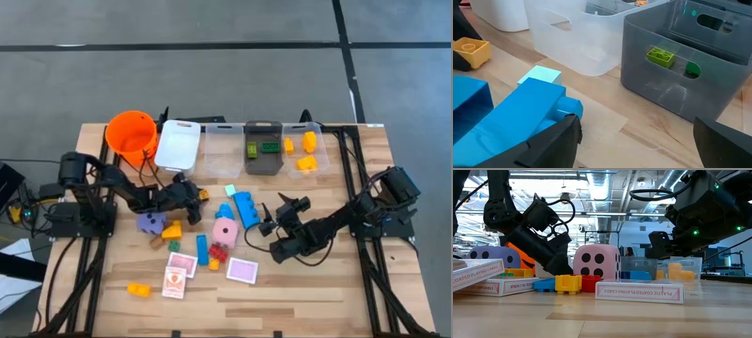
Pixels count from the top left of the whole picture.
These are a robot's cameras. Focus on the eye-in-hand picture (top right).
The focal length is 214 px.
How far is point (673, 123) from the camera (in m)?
0.230
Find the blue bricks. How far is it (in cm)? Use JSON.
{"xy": [506, 116], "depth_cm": 15.8}
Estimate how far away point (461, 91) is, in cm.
17.2
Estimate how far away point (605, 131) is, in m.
0.207
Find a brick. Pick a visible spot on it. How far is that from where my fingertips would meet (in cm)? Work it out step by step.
Where the fingertips would meet: at (637, 124), depth ≈ 10.9 cm
Brick: at (470, 51), depth ≈ 24.4 cm
Ahead = object depth - fingertip depth = 24.4 - 10.9 = 13.5 cm
Right of the fingertips ≈ -18.0 cm
Down from the fingertips ≈ -6.0 cm
Straight-line distance = sqrt(ahead^2 + right^2 + down^2) = sqrt(13.5^2 + (-18.0)^2 + (-6.0)^2) = 23.3 cm
